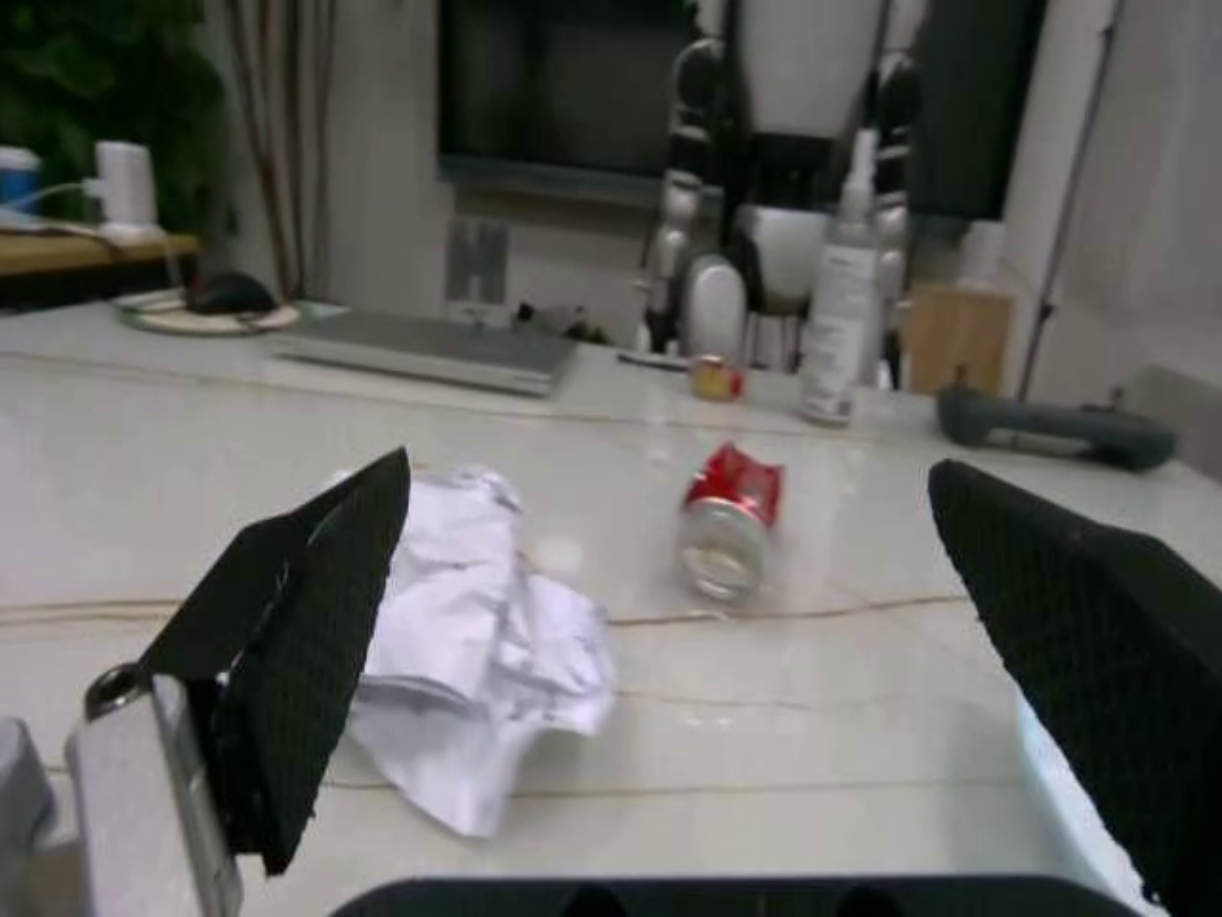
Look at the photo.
Measured end to end, the crushed red can at (732, 505) is approximately 87 mm.
The breadth of the crushed red can at (732, 505) is about 44 mm.
